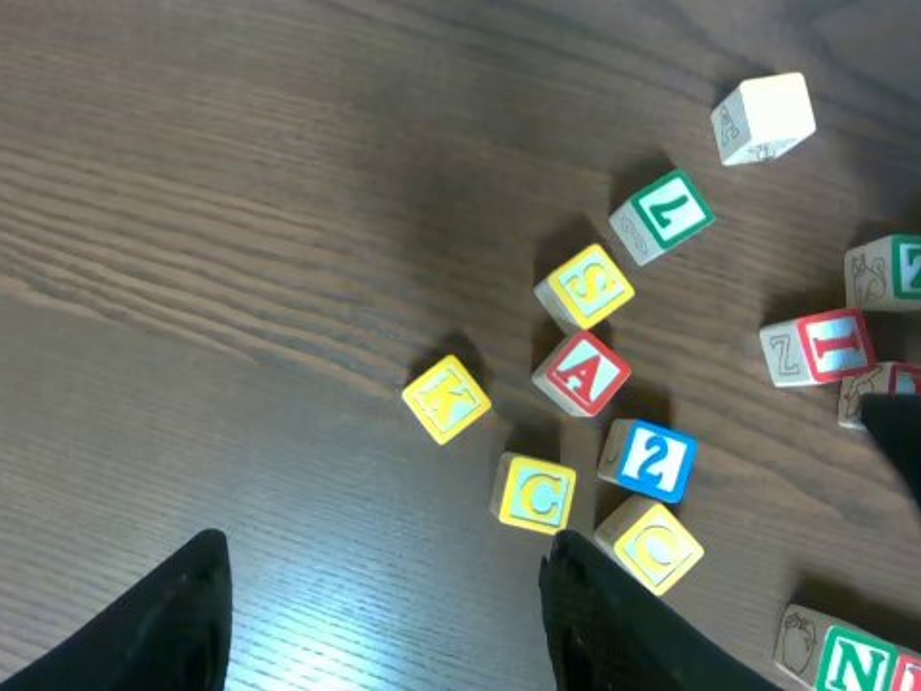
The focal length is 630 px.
[request] A horizontal line sweeps up the photo from the bottom edge. Which of the block at pixel 762,116 or the yellow cube at pixel 446,400 does it touch first?
[reply] the yellow cube
[request] Claim one: the block at pixel 762,116 sits left of the yellow cube at pixel 446,400. Claim two: the block at pixel 762,116 sits right of the yellow cube at pixel 446,400. Which claim is false, the first claim or the second claim?
[reply] the first claim
[request] If the robot must leave behind whichever item appears nearer the bottom of the photo, which of the block at pixel 762,116 or the yellow cube at pixel 446,400 does it take?
[reply] the block
[request] If the robot visits the block at pixel 762,116 first and then the yellow cube at pixel 446,400, which way does it travel between them, left or right?
[reply] left
